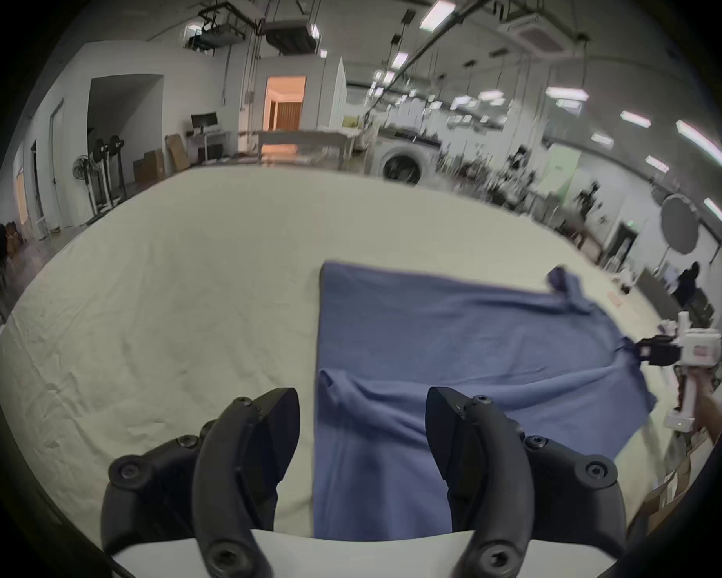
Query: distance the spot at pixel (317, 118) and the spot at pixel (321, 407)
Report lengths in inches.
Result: about 275.9 inches
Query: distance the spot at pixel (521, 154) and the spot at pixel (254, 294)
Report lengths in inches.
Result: about 219.5 inches
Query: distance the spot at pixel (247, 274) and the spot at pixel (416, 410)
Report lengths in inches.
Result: about 9.4 inches
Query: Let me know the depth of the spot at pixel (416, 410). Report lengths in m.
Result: about 0.161 meters
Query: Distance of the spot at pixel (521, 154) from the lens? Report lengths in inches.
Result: about 133.3 inches
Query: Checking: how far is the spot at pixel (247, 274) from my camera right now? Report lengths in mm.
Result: about 252 millimeters
